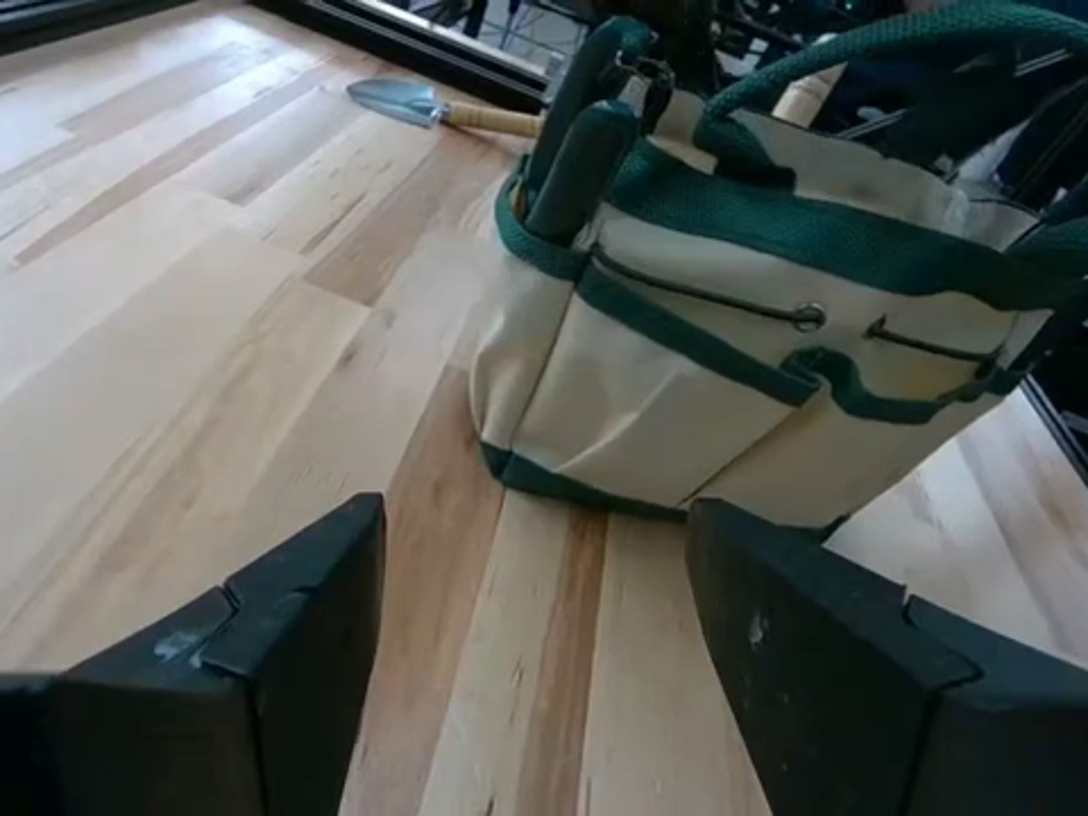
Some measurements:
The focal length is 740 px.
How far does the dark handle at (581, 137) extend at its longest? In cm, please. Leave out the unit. 4.5
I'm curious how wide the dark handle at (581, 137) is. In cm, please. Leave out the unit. 1.6
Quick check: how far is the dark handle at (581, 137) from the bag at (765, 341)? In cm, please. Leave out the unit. 8.7
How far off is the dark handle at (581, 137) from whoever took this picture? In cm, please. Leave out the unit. 20.9
